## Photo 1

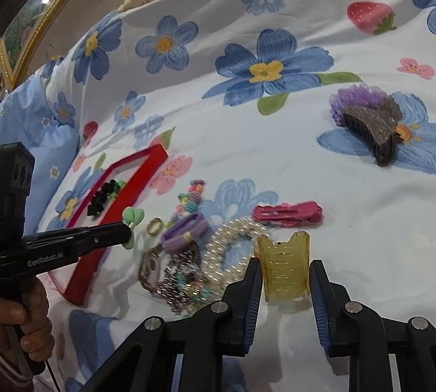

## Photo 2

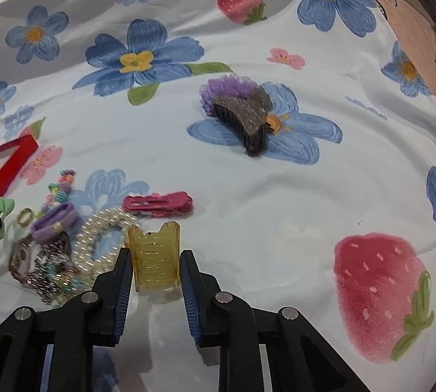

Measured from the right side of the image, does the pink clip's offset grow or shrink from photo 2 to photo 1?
Shrink.
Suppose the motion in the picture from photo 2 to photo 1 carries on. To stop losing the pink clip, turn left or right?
Right.
